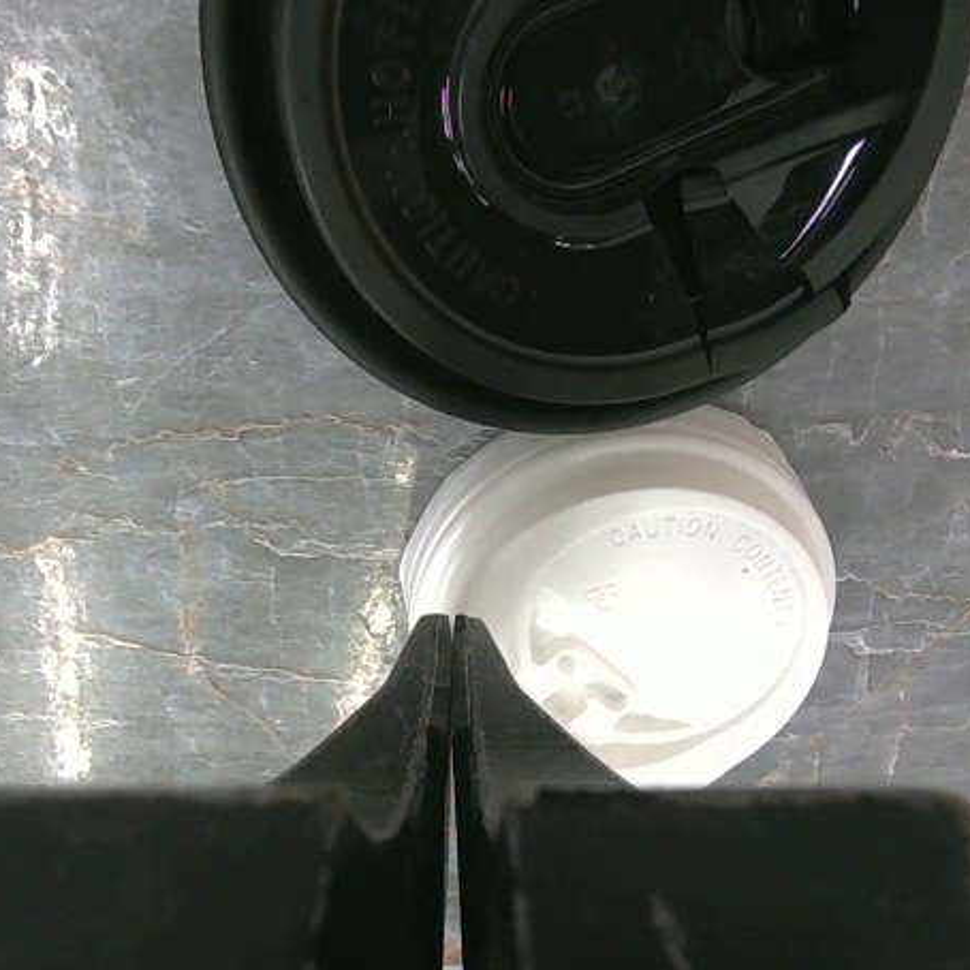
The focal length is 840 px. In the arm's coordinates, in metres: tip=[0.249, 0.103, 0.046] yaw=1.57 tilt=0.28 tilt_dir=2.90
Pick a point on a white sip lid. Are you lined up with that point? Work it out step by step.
White sip lid: at (646, 571)
Spot straight below the gripper: (448, 577)
Offset right in the picture: about 0.035 m
Offset up in the picture: about 0.008 m
Picture right, in the arm's axes = (cos(yaw), sin(yaw)) = (cos(1.57), sin(1.57)) = (0.001, 1.000)
Picture up, in the arm's axes = (-sin(yaw), cos(yaw)) = (-1.000, 0.001)
Move = offset right * picture right + offset up * picture up = 0.035 * (0.001, 1.000) + 0.008 * (-1.000, 0.001) = (-0.008, 0.035) m
Target = tip + move = (0.249, 0.103) + (-0.008, 0.035) = (0.241, 0.138) m
Length of the move = sqrt((-0.008)^2 + 0.035^2) = 0.036 m
Lined up (within 0.02 m)? 0.036 >= 0.02, so no
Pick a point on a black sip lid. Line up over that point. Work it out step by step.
Black sip lid: at (565, 214)
Spot straight below the gripper: (448, 577)
Offset right in the picture: about 0.012 m
Offset up in the picture: about 0.077 m
Picture right, in the arm's axes = (cos(yaw), sin(yaw)) = (cos(1.57), sin(1.57)) = (0.001, 1.000)
Picture up, in the arm's axes = (-sin(yaw), cos(yaw)) = (-1.000, 0.001)
Move = offset right * picture right + offset up * picture up = 0.012 * (0.001, 1.000) + 0.077 * (-1.000, 0.001) = (-0.077, 0.012) m
Target = tip + move = (0.249, 0.103) + (-0.077, 0.012) = (0.172, 0.115) m
Length of the move = sqrt((-0.077)^2 + 0.012^2) = 0.078 m
Already lined up (within 0.02 m)? 0.078 >= 0.02, so no
